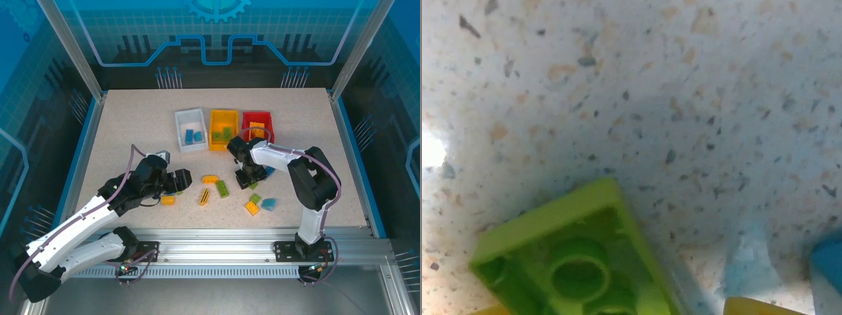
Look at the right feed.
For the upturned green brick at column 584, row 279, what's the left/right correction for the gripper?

left: 10 mm

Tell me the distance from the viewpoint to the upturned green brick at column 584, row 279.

76 mm

